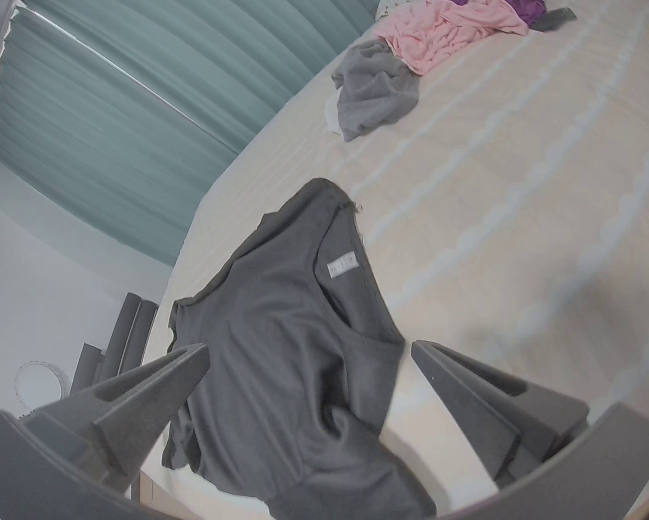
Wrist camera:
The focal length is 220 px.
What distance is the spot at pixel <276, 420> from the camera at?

19.7 cm

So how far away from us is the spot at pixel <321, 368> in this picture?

18.6 cm

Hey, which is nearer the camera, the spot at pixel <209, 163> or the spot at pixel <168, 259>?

the spot at pixel <209, 163>

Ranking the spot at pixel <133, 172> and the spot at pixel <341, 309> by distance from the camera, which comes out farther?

the spot at pixel <133, 172>

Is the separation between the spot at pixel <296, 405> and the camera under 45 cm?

yes

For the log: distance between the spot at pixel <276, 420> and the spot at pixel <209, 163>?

179.3 cm

